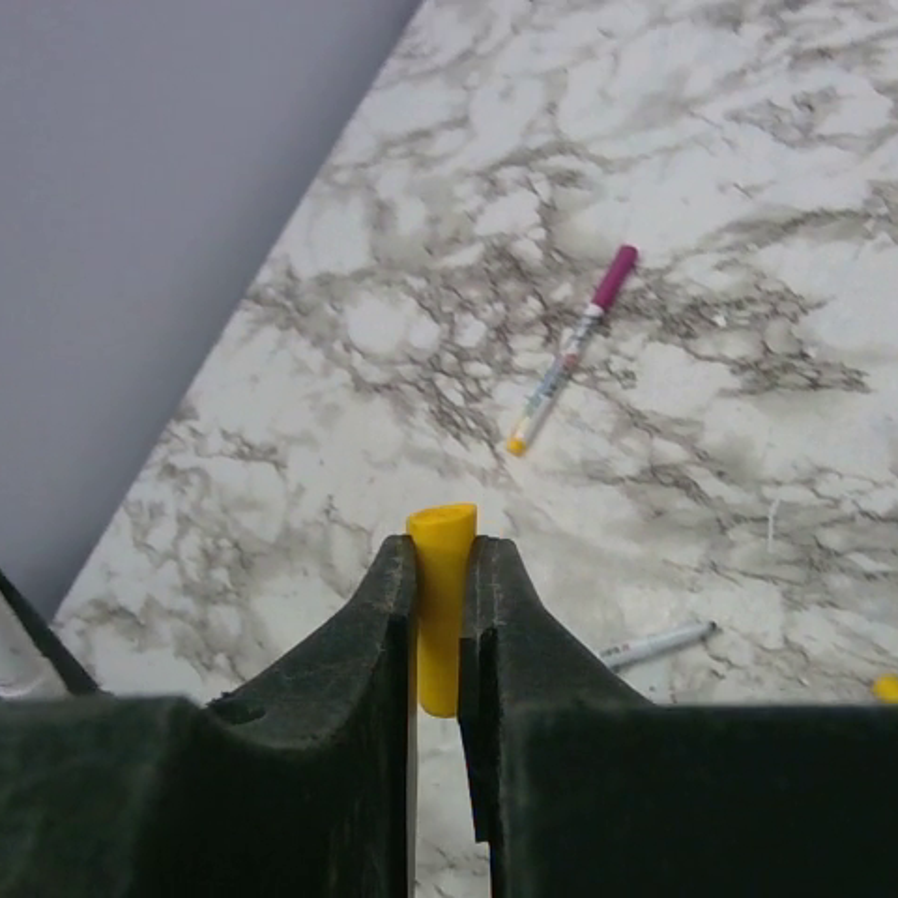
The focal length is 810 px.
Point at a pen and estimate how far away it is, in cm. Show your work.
Pixel: (552, 382)
Endpoints: (511, 451), (632, 247)
Span in pixels = sqrt((632 - 511)**2 + (451 - 247)**2) = 237 px
Physical span ~ 14.1 cm
Distance = focal length * physical span / span in pixels = 810 * 14.1 / 237 = 48.2 cm
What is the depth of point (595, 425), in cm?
45.2
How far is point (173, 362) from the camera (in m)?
0.739
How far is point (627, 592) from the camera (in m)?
0.398
